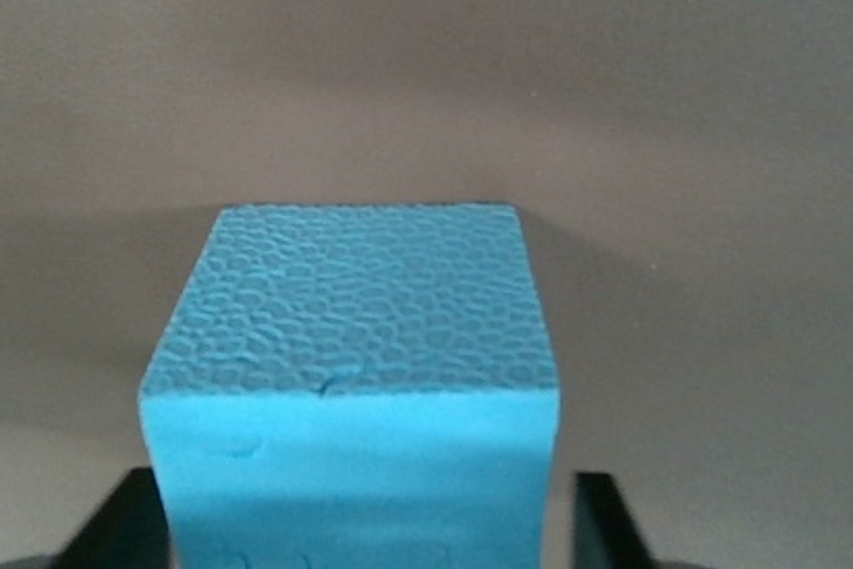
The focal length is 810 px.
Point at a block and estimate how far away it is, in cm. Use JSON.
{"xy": [349, 395], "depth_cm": 11.2}
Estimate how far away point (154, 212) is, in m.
0.16
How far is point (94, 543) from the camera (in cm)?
12.4
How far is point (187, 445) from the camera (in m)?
0.11
